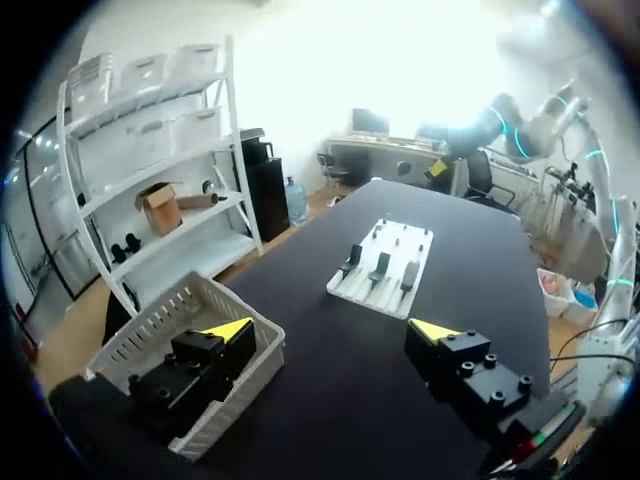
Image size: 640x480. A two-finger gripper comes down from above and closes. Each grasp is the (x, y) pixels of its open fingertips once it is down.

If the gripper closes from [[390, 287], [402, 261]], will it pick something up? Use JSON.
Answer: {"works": false, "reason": "slips"}

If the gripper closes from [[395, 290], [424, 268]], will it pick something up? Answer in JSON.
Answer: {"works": true}

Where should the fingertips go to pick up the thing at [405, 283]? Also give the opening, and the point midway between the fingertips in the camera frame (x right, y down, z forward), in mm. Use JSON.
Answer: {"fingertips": [[397, 275], [420, 282]], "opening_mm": 43, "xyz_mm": [139, 60, 345]}

